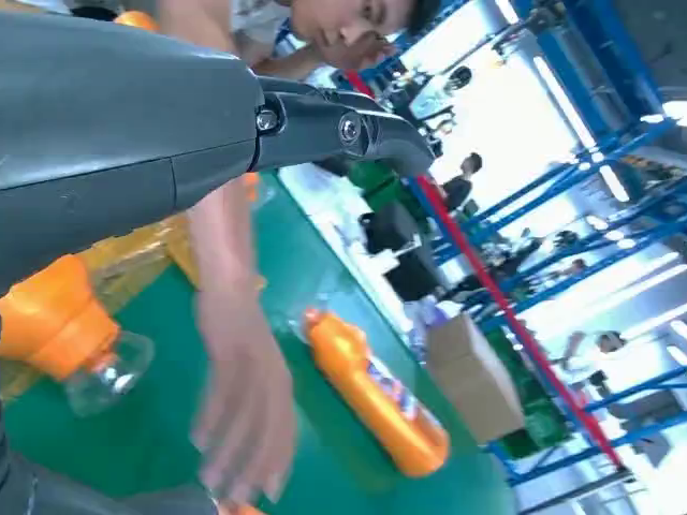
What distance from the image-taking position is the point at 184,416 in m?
0.363

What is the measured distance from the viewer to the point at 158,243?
1.432 feet

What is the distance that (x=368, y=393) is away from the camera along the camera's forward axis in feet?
1.814

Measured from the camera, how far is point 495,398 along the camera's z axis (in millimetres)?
930

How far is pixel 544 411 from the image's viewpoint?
2.551 m

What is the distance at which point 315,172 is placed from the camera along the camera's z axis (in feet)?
3.384

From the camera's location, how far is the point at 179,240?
461 mm

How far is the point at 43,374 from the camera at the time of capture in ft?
0.944

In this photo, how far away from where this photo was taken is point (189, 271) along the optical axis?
458 millimetres
